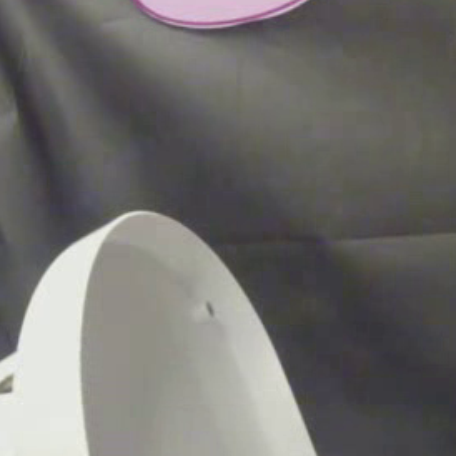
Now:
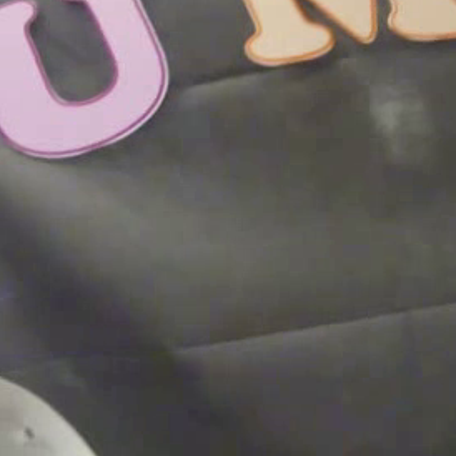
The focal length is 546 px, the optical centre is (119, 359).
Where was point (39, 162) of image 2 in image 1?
[180, 32]
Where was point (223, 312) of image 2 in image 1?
[388, 206]
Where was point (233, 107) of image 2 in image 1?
[401, 0]
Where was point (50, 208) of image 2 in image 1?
[191, 80]
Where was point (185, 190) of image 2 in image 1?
[352, 72]
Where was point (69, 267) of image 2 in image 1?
[215, 144]
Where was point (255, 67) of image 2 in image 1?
out of view
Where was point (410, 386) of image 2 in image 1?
out of view
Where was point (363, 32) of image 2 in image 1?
out of view
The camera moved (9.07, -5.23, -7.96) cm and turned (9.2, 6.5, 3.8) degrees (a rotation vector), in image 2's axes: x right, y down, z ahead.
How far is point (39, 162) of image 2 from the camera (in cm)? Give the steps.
Match in image 1: (180, 32)
Lens distortion: too large to triangulate
Estimated depth ≈ 66.9 cm
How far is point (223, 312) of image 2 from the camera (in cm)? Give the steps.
Match in image 1: (388, 206)
Lens distortion: too large to triangulate
Estimated depth ≈ 64.9 cm
